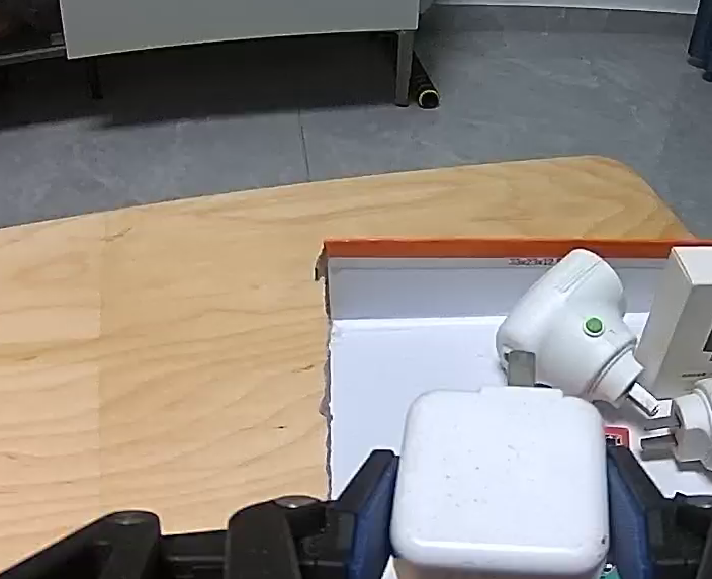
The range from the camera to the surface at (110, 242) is 44.9 cm.
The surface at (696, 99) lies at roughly 148.4 cm from the camera.
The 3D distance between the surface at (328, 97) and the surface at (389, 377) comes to 115.1 cm.
